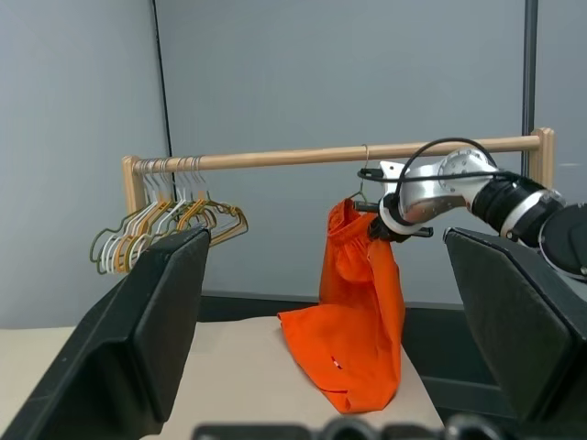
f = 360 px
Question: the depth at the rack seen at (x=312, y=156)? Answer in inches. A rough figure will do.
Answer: Close to 26 in.

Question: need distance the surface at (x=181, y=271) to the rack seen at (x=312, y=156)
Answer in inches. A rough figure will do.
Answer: approx 24 in

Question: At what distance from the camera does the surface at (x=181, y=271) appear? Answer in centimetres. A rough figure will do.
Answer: It's roughly 8 cm from the lens.

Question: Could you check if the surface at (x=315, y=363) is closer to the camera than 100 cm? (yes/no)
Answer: yes

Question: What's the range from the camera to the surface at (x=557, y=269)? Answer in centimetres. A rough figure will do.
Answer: Close to 31 cm.

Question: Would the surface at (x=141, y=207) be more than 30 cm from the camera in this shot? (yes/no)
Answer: yes

